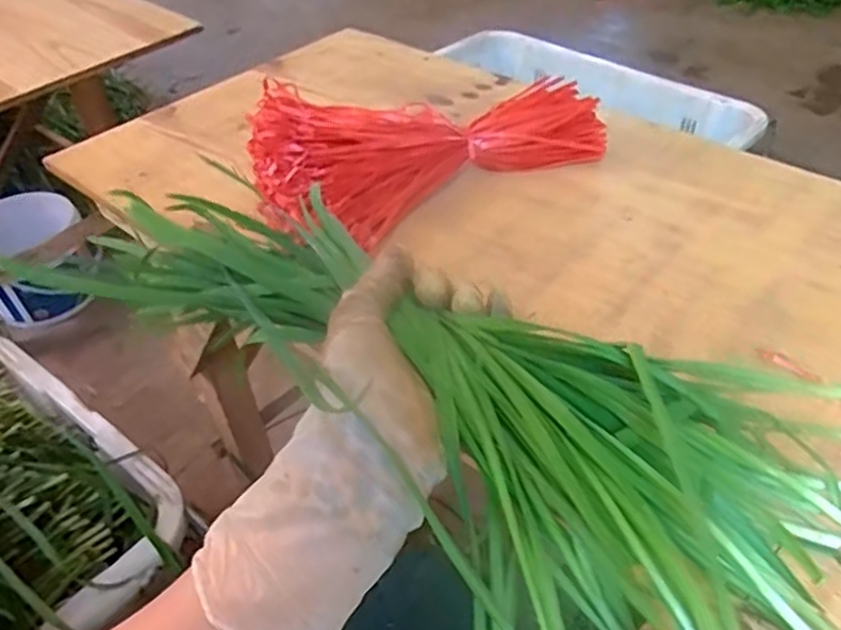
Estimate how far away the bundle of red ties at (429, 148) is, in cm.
66.3
